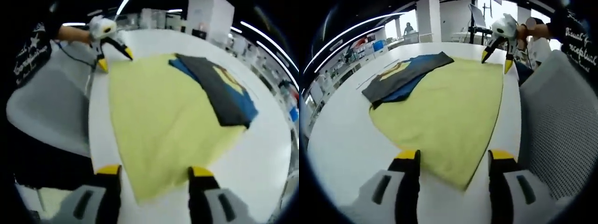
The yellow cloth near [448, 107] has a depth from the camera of 181 mm.
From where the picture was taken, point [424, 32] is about 3108 mm away.
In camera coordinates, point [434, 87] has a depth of 225 mm.
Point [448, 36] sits 3841 mm from the camera.
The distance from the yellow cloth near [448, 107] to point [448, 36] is 5154 mm.
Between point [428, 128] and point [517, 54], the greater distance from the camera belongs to point [517, 54].
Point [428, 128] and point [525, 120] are 192 mm apart.
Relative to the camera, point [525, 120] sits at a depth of 166 mm.
